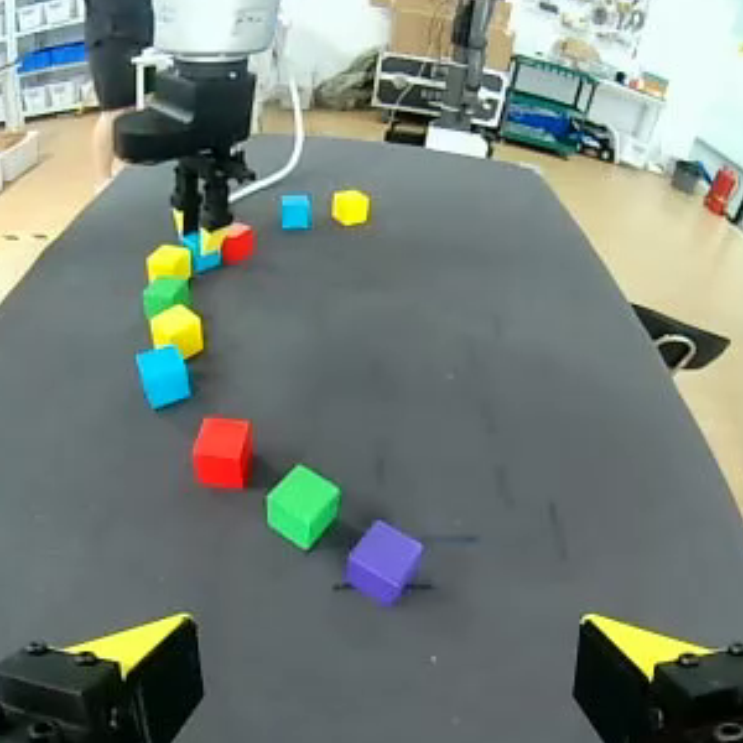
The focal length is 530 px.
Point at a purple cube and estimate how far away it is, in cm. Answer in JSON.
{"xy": [382, 563], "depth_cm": 26.3}
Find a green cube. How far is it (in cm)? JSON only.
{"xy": [305, 501], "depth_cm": 28.0}
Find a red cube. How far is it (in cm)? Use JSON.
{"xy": [224, 451], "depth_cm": 29.3}
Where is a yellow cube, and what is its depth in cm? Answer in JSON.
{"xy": [174, 328], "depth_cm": 36.2}
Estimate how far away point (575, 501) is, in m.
0.345
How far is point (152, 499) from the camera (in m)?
0.297
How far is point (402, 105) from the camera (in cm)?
311.2
